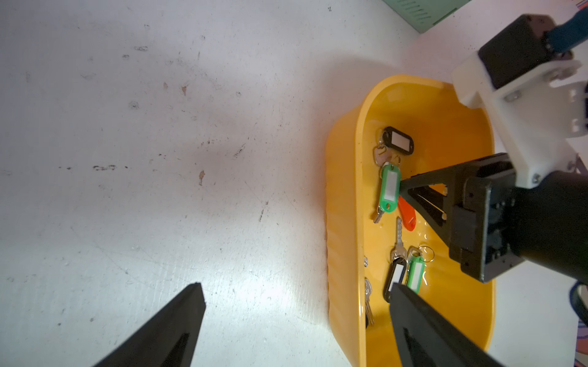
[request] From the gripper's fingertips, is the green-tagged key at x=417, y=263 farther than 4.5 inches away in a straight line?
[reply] Yes
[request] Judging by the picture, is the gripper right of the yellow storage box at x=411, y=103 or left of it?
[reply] Left
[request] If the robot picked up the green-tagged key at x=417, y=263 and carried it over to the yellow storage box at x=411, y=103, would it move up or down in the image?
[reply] Up
